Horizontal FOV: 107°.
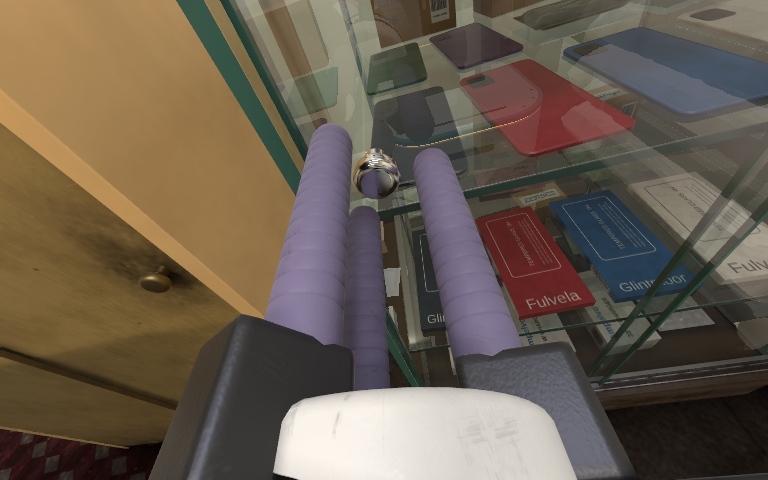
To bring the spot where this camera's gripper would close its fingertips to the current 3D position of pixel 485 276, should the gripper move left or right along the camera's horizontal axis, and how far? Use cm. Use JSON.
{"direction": "right", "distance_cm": 3.1}

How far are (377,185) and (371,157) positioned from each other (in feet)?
0.042

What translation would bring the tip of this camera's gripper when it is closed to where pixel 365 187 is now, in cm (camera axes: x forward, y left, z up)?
(-0.6, 0.5, -0.9)

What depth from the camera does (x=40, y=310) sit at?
282 mm

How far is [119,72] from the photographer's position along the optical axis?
0.193 m

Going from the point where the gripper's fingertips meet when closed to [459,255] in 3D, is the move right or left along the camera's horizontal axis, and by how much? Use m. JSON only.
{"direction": "right", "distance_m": 0.026}

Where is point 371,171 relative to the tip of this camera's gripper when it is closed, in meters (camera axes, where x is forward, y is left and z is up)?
(-0.012, 0.002, -0.003)

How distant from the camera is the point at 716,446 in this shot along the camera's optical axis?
0.470m

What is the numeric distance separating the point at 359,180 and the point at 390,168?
15mm

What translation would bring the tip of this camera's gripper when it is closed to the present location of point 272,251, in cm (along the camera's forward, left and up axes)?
(19.6, 12.6, -4.6)

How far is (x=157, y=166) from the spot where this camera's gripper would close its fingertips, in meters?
0.175

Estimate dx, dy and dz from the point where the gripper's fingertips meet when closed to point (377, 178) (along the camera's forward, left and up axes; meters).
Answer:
(-0.009, -0.001, -0.005)

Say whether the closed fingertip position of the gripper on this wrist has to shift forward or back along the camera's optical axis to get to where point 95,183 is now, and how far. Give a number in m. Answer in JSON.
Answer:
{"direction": "forward", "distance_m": 0.034}

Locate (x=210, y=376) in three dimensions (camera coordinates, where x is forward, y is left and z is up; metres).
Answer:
(0.041, 0.025, -0.020)

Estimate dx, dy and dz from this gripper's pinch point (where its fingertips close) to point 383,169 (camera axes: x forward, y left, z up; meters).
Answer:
(-0.012, -0.004, -0.002)

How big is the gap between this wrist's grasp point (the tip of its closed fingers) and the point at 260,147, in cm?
27.9

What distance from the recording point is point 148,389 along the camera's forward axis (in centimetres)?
45.6

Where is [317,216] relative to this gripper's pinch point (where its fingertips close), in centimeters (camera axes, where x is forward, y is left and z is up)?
(-6.2, 1.4, -2.7)

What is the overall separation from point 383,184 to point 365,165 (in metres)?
0.012

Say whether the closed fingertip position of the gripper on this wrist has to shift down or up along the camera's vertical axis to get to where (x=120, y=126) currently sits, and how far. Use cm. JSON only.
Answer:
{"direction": "up", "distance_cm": 4.1}
